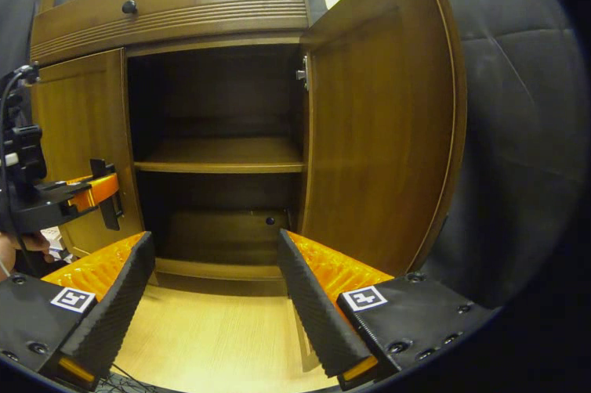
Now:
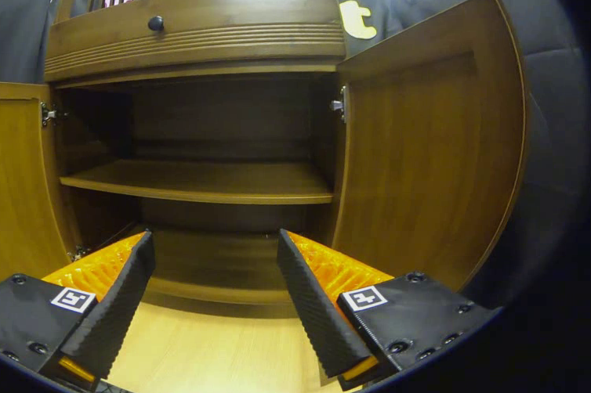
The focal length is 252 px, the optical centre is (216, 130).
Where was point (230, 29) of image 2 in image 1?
[198, 8]
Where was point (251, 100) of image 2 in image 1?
[231, 78]
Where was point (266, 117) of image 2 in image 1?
[245, 95]
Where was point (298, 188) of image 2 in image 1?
[273, 158]
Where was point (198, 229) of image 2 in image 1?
[185, 207]
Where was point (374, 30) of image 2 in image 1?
hidden
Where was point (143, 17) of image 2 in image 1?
[118, 2]
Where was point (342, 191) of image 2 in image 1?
[309, 159]
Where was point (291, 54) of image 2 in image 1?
[254, 28]
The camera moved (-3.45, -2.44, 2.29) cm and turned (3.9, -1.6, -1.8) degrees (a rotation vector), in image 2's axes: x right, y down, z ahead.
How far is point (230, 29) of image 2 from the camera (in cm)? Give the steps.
Match in image 1: (198, 8)
Lens distortion: too large to triangulate
Estimated depth ≈ 34.4 cm
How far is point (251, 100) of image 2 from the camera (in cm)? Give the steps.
Match in image 1: (231, 78)
Lens distortion: too large to triangulate
Estimated depth ≈ 72.5 cm
